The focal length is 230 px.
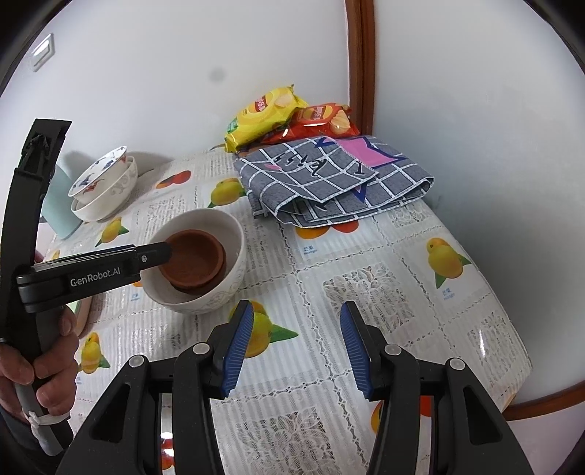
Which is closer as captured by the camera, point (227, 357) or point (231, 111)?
point (227, 357)

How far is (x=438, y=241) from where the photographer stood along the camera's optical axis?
253 mm

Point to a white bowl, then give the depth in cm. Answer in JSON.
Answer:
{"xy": [219, 292], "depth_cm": 18.6}

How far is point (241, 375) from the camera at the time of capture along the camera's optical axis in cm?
18.4

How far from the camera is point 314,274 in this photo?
0.247m

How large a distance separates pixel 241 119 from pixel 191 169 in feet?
0.496

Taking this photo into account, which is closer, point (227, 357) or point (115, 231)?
point (227, 357)

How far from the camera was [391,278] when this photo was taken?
232 mm

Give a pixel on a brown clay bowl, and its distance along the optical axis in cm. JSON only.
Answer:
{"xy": [194, 256], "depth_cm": 21.7}

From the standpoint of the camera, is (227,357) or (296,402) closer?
(227,357)

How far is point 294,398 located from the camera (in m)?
0.168

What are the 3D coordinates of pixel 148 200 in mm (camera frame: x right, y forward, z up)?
(-294, 368, 97)

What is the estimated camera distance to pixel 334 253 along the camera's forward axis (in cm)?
26.3

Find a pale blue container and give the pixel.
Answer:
(59, 205)

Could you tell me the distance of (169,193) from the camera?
37.4cm

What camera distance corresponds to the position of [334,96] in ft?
1.669

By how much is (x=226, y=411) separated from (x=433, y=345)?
0.682 feet

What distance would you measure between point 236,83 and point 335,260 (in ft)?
1.548

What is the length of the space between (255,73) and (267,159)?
287mm

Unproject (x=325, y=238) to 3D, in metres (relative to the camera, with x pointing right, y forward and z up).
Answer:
(0.035, 0.277, 0.013)
